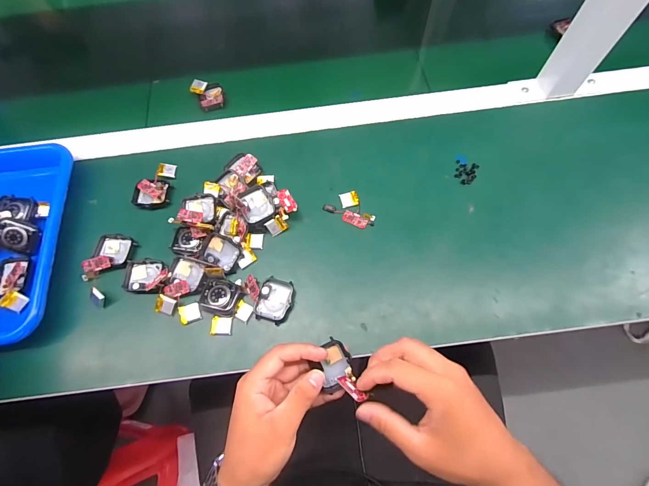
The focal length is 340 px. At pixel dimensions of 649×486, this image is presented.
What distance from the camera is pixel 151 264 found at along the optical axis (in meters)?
0.396

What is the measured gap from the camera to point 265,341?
14.38 inches

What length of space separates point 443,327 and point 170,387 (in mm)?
963

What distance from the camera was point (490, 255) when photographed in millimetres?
390

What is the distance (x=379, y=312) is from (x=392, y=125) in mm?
256

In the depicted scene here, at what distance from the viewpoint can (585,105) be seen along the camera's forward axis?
0.448 metres

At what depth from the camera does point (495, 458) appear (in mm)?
256

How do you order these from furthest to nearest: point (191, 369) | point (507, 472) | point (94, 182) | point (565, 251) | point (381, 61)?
point (381, 61), point (94, 182), point (565, 251), point (191, 369), point (507, 472)

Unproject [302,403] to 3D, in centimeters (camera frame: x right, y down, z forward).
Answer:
(-1.9, 13.9, 29.5)

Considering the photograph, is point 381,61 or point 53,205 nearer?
point 53,205

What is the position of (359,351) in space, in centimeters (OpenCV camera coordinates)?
(3.6, 11.4, 35.6)

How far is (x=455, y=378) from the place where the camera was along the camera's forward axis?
273mm

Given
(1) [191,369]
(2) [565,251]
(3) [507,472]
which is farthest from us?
(2) [565,251]

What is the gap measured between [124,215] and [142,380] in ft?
0.660

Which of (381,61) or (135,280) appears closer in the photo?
(135,280)

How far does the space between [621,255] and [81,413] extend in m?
0.840

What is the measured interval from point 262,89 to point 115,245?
1.142 feet

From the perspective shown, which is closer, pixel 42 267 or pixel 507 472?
pixel 507 472

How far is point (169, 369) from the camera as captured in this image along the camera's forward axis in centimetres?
35.6

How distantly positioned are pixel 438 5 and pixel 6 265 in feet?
3.035

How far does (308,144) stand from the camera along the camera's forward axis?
1.500 ft

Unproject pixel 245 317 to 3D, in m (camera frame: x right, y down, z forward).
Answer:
(-0.086, 0.081, 0.371)

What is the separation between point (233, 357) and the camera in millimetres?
359
